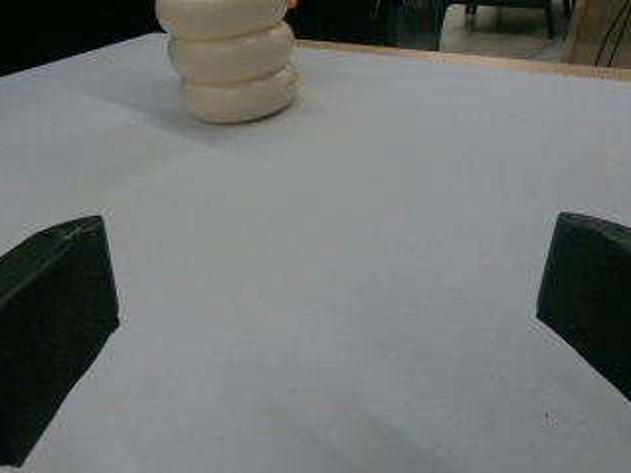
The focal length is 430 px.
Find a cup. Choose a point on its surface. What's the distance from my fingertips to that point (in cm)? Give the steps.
Where the fingertips would meet: at (330, 262), depth ≈ 11.2 cm
Cup: at (230, 62), depth ≈ 31.8 cm
Ahead = object depth - fingertip depth = 31.8 - 11.2 = 20.6 cm
Right of the fingertips ≈ -5.7 cm
Down from the fingertips ≈ -13.6 cm
Straight-line distance = √(ahead² + right² + down²) = √(20.6² + (-5.7)² + (-13.6)²) = 25.3 cm
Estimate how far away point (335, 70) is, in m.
0.439
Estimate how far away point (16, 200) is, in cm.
28.6
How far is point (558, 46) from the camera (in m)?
2.700
